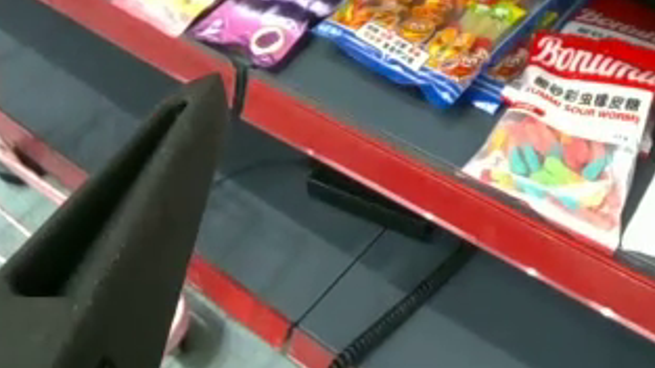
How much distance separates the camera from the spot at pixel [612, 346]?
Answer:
84.7 centimetres
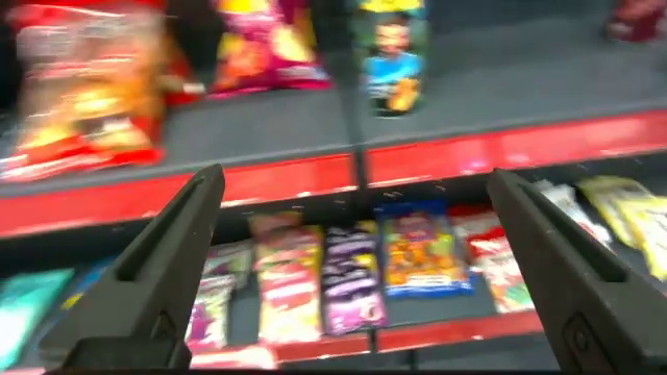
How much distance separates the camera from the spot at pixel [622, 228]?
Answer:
71.9 centimetres
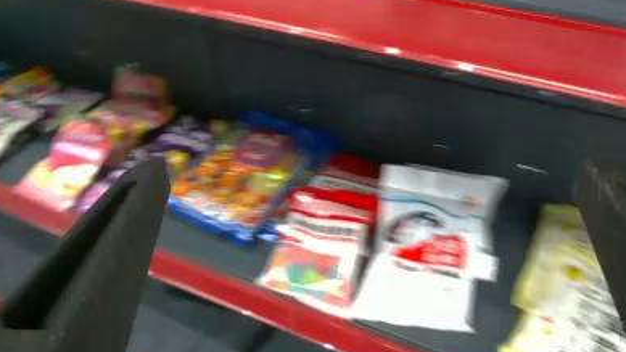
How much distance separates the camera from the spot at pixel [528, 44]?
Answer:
31.0 centimetres
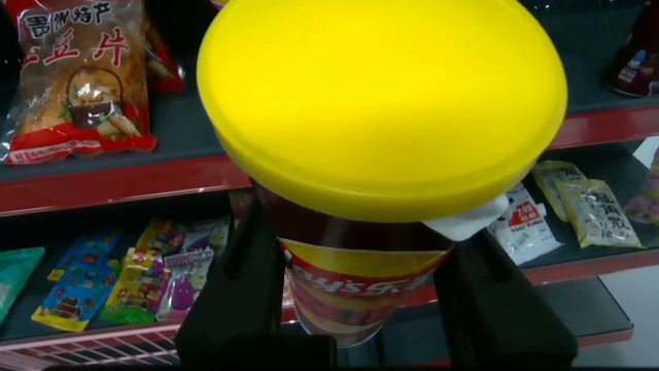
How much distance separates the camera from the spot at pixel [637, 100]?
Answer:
39.8 centimetres
